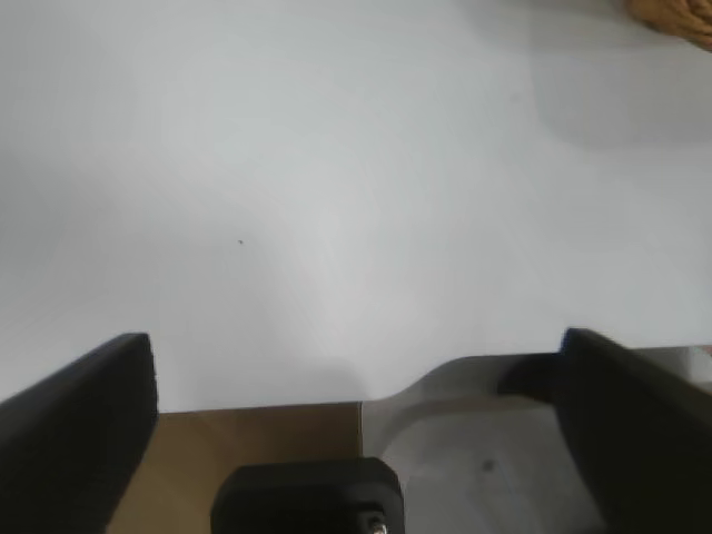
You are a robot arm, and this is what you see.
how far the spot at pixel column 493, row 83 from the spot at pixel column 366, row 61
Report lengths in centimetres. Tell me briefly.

It's about 8 cm.

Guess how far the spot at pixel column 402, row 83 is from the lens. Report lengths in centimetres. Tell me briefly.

33 cm from the camera.

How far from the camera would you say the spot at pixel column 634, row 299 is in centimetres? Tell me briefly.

Roughly 36 cm.

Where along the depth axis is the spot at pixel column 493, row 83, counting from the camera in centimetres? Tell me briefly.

I'd say 34 cm.

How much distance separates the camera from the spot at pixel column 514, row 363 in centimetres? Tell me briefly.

Close to 38 cm.

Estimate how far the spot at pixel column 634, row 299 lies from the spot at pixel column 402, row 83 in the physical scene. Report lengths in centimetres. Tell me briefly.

Straight line: 20 cm.

